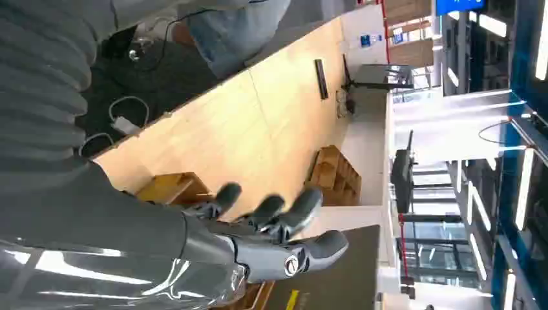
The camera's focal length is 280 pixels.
**Question:** Which would the camera see as farther away: the spot at column 355, row 60 or the spot at column 329, row 163?
**Answer:** The spot at column 355, row 60, by depth.

**Question:** Depth-wise, which is further back, the spot at column 346, row 274 or the spot at column 322, row 171?
**Answer:** The spot at column 322, row 171, it's more distant.

**Question:** Quick one: the spot at column 204, row 115 nearer the lens than the spot at column 346, row 49?
**Answer:** yes

**Question:** Quick one: depth of the spot at column 156, row 126? Roughly is fine.
**Answer:** The spot at column 156, row 126 sits about 38 cm away.

**Question:** Distance, the spot at column 346, row 49 to the spot at column 156, row 126? Roughly is fine.
**Answer:** approx 186 cm

